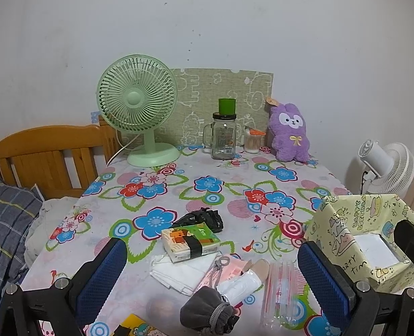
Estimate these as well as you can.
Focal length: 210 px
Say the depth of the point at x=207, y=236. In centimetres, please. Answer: 28.2 centimetres.
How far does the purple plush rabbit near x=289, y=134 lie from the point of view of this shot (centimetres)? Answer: 63.3 centimetres.
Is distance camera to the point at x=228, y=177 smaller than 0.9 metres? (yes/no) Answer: Yes.
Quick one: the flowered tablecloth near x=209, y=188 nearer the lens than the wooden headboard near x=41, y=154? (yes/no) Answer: Yes.
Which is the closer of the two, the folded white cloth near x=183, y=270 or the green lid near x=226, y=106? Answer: The folded white cloth.
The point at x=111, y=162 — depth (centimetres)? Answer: 63.5 centimetres.
